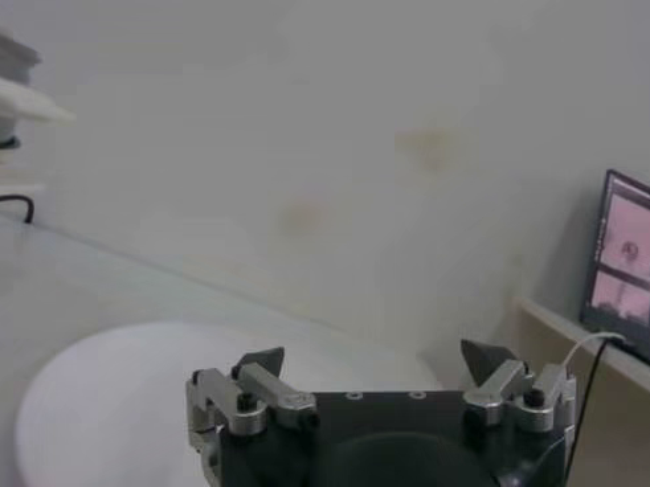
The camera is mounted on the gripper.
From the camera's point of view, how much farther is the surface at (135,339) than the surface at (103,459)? 5.0 inches.
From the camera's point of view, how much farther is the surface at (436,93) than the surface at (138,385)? 11.8 inches.
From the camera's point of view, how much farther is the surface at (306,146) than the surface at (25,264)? 5.5 inches.
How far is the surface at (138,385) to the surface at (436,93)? 22.1 inches.
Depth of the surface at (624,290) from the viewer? 25.6 inches.
